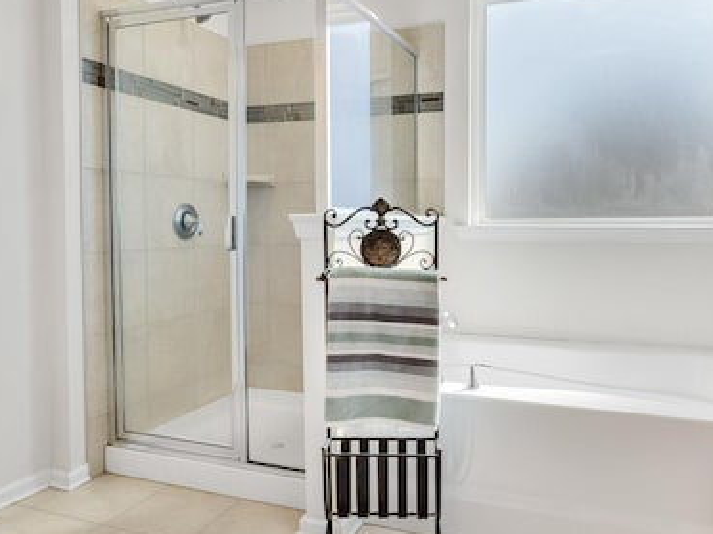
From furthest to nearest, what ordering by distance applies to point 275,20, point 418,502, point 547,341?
point 547,341 → point 275,20 → point 418,502

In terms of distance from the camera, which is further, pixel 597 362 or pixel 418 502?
pixel 597 362

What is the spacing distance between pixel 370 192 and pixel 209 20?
0.97 metres

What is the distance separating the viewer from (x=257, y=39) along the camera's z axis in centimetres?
237

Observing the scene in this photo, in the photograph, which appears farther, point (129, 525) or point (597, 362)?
point (597, 362)

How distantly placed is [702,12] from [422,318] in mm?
2038

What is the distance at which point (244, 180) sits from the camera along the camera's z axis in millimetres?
2391

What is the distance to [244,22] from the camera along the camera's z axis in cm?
234

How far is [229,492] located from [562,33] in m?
2.55

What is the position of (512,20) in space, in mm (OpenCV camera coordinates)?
(783, -1237, 2846)

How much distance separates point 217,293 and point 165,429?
2.08 ft

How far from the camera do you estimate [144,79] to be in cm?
256

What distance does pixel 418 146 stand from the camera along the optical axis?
2.99 m

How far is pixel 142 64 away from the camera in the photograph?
2.55 metres

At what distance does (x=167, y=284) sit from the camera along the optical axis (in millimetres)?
2658

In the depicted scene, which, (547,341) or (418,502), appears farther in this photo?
(547,341)

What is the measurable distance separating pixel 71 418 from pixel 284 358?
2.90ft

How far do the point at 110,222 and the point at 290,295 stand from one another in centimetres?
89

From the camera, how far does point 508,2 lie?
9.32ft

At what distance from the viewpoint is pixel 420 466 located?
6.11ft

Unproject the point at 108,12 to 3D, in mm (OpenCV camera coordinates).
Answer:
(-1042, -1079, 2489)

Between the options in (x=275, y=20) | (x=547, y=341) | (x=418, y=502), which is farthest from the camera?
(x=547, y=341)

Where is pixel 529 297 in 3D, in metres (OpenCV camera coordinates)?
(0.85, 0.15, 2.82)
